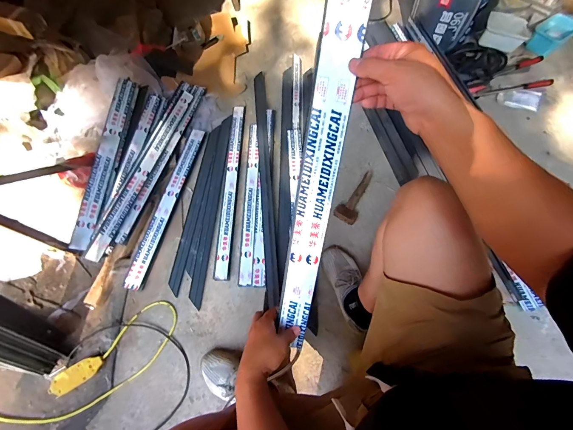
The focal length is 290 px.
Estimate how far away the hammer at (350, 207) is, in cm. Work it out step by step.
Opposite edges: (372, 171), (333, 215)
Real size across the view ≈ 21.0 cm
Size in the image = √((372 − 333)² + (215 − 171)²) = 59 px
Distance = focal length × real size / size in the image = 290 × 21.0 / 59 = 103.2 cm
